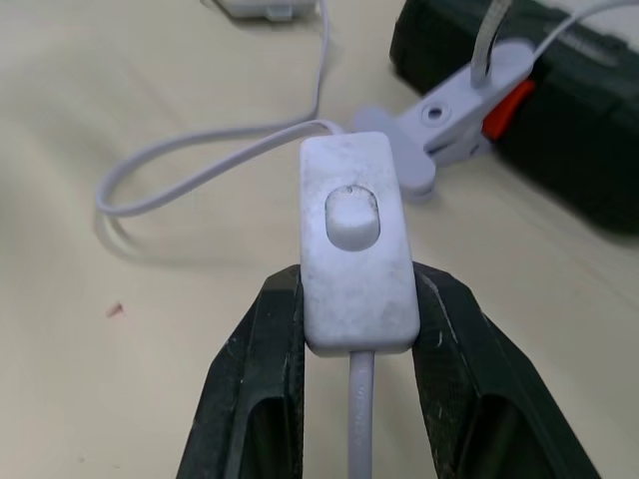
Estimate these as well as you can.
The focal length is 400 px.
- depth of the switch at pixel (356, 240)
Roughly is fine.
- 8 centimeters
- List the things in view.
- Inline switch, white cords, clip, dark case, gripper jaws, pale surface
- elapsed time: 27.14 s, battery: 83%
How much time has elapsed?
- 27.14 s
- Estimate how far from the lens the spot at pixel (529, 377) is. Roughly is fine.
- 6 centimeters
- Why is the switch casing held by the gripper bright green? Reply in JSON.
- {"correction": "The switch casing is not green", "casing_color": "white"}
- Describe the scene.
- Two black gripper jaws hold a scuffed white inline switch with a cord running from each end. Behind it, on a pale cream surface, are a white clip with a metal neck and a dark case with a red-orange part. Part of another white object is visible at the top edge.
